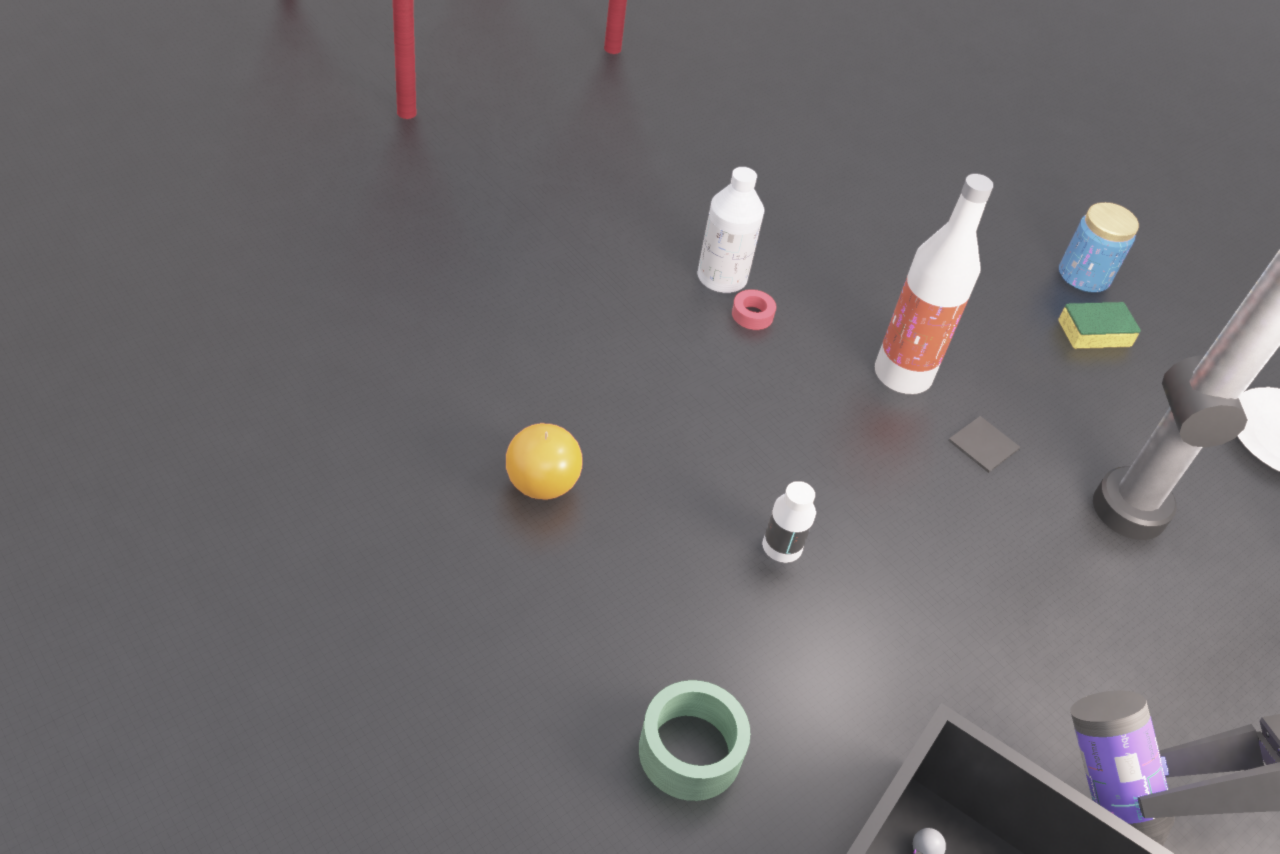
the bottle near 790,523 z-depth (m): 1.29
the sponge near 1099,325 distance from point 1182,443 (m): 0.34
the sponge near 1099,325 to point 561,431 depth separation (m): 0.28
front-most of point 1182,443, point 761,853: point 761,853
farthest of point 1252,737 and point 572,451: point 572,451
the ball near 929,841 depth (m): 1.11
